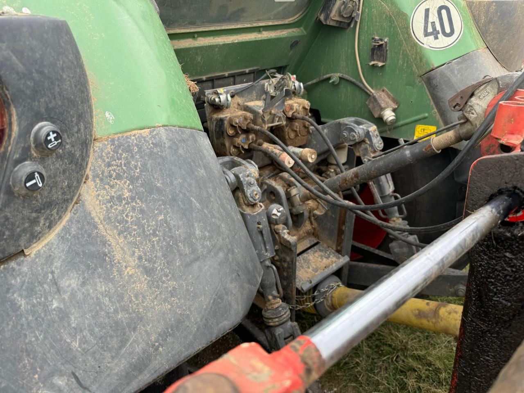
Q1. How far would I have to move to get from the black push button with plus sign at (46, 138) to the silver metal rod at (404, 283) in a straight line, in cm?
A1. Straight line: 61.9 cm.

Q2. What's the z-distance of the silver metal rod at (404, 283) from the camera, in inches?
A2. Depth: 41.9 in.

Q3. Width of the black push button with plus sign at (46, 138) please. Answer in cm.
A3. Just about 5.0 cm.

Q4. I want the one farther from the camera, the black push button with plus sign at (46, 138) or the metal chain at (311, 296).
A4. The metal chain is further.

